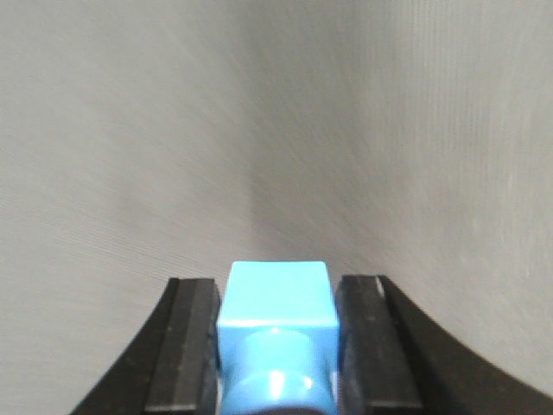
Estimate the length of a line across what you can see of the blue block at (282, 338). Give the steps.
Real size ≈ 2.6 cm
Edges: (218, 338), (338, 338)
Apparent size = 338 - 218 = 120 px
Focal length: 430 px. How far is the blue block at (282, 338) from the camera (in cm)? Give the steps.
Distance = focal length · real size / apparent size = 430 · 2.6 / 120 = 9.3 cm
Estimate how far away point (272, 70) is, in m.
0.204
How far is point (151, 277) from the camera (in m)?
0.212
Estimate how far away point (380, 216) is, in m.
0.191
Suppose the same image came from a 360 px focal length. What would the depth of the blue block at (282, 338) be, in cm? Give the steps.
Distance = focal length · real size / apparent size = 360 · 2.6 / 120 = 7.8 cm
